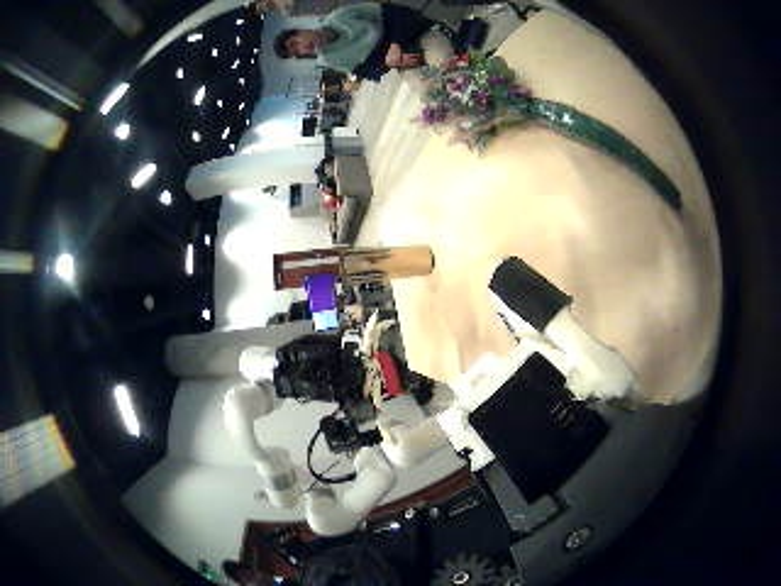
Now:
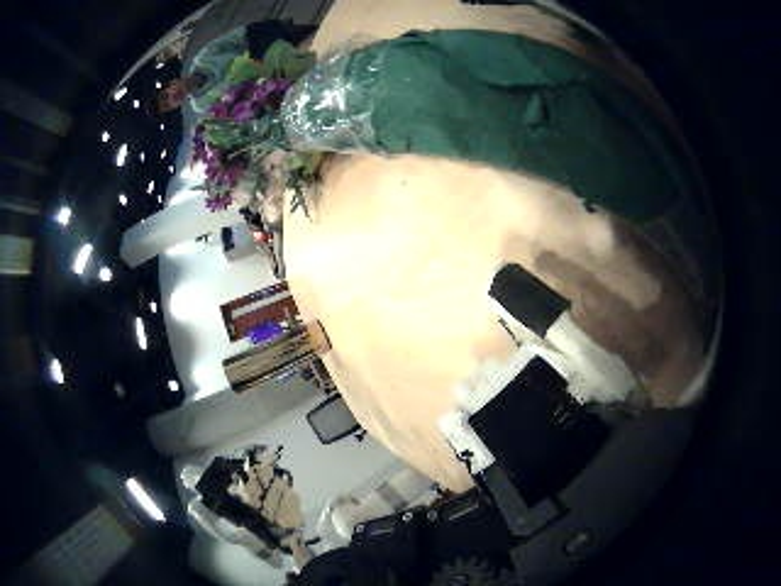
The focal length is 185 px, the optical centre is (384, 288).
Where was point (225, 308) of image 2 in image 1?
[278, 258]
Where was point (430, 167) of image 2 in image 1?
[571, 145]
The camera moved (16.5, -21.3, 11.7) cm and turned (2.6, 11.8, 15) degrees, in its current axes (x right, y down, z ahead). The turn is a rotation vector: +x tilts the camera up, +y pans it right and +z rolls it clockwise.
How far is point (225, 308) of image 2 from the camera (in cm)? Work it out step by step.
Match in image 1: (278, 258)
Lens distortion: too large to triangulate
Estimated depth ~ 332.5 cm
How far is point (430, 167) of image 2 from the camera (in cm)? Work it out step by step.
Match in image 1: (571, 145)
Lens distortion: too large to triangulate
Estimated depth ~ 9.5 cm
